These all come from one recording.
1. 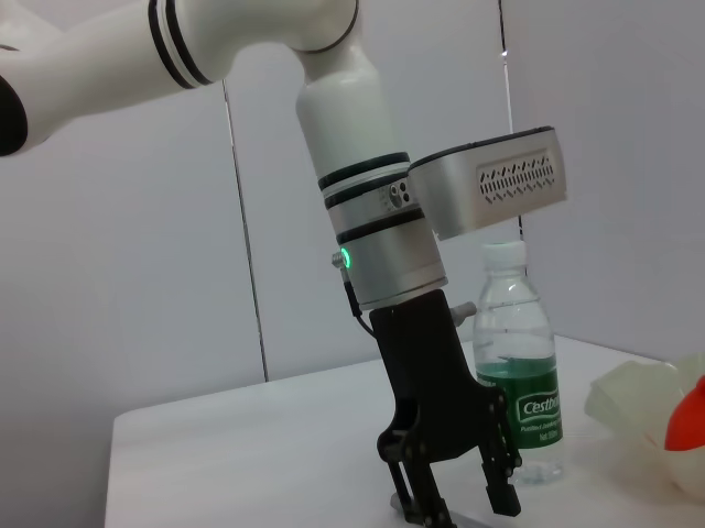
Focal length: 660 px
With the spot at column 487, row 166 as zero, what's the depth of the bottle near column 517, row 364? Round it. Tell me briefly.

The bottle near column 517, row 364 is farther by 5 inches.

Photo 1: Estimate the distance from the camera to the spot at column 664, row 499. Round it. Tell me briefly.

18 inches.

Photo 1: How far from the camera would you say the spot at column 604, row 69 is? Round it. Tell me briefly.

Estimated at 31 inches.

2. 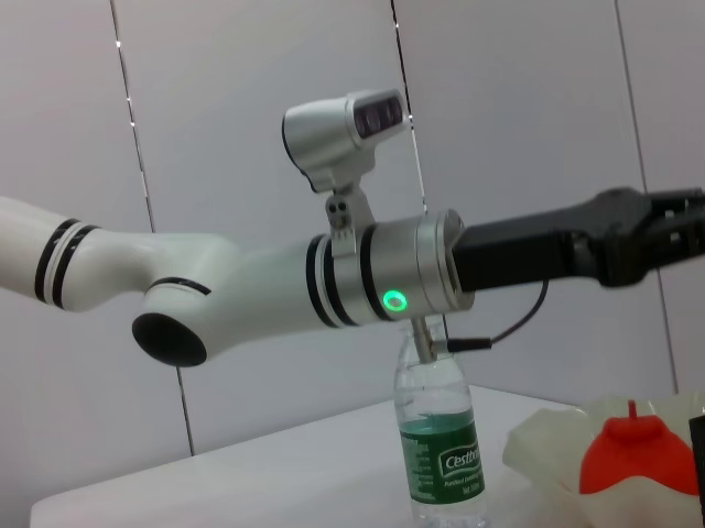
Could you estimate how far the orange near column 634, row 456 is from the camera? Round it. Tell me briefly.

Approximately 19 inches.

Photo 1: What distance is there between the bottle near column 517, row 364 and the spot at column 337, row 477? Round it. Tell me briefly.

~7 inches

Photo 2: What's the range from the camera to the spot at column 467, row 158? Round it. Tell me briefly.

Its depth is about 36 inches.

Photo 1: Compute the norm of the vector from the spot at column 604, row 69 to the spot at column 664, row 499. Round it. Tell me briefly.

Best guess: 20 inches.

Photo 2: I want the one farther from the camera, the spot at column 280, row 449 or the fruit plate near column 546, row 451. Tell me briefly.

The spot at column 280, row 449 is deeper.

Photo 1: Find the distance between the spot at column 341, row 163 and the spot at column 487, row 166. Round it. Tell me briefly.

4 inches

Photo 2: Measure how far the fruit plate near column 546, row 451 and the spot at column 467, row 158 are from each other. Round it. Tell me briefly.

Close to 19 inches.

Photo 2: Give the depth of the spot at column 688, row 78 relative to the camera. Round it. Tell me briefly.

That's 23 inches.

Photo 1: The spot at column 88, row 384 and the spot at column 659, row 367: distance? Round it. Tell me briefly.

Straight line: 25 inches.

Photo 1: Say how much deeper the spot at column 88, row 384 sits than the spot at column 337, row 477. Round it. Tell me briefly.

It's 11 inches deeper.

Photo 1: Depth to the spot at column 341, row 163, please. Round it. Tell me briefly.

15 inches from the camera.

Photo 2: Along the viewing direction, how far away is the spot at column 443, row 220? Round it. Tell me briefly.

Estimated at 16 inches.

